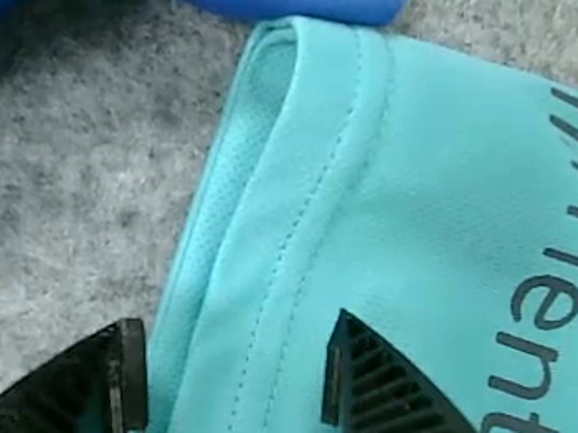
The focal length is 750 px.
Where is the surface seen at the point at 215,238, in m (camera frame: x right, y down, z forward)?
(-0.013, 0.004, 0.137)

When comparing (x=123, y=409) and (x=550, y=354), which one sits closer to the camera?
(x=123, y=409)

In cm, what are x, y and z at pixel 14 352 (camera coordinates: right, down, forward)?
(-5.1, 2.6, 13.6)

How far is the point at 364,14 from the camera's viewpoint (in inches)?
5.18

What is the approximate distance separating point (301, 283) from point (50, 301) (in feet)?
0.158

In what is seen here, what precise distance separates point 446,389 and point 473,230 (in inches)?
1.12

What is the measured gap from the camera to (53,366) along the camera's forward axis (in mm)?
108

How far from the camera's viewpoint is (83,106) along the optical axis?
0.469ft

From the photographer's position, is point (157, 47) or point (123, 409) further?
point (157, 47)

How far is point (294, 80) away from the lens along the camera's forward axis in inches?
5.04

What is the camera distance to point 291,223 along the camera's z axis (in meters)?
0.128

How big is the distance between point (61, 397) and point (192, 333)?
3.1 cm

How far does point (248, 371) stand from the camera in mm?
126

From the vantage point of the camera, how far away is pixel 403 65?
0.135 metres

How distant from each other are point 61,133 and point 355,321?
66 mm

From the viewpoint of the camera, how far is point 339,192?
0.424 ft

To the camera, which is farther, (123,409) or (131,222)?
(131,222)

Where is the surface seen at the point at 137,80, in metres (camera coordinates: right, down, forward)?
(-0.030, -0.027, 0.146)

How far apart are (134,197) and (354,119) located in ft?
0.146

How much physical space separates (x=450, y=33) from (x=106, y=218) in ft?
0.261

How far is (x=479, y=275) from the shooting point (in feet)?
0.467
